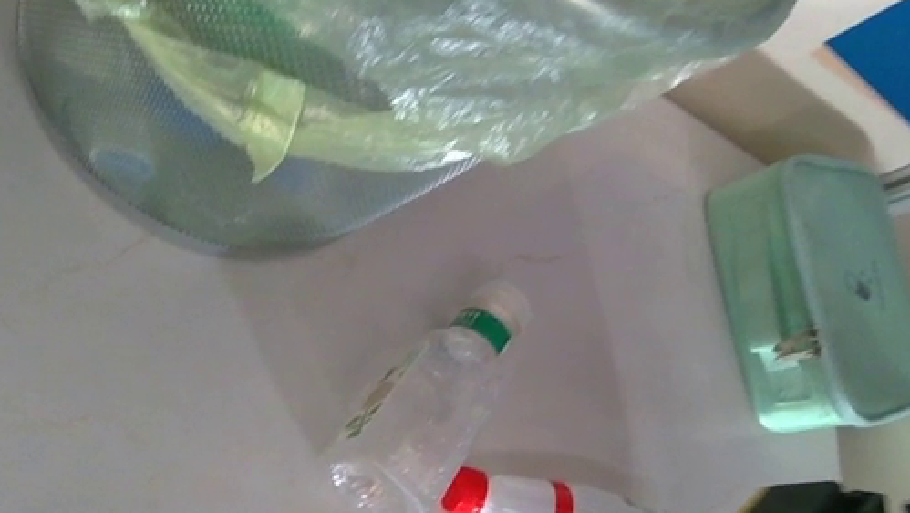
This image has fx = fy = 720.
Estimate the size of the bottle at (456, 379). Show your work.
Physical size ≈ 16.7 cm
Opposite edges: (360, 508), (521, 293)
Apparent size = sqrt((521 - 360)^2 + (508 - 293)^2) = 269 px
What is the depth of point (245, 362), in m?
0.385
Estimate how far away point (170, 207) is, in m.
0.341
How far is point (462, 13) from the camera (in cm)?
15.9
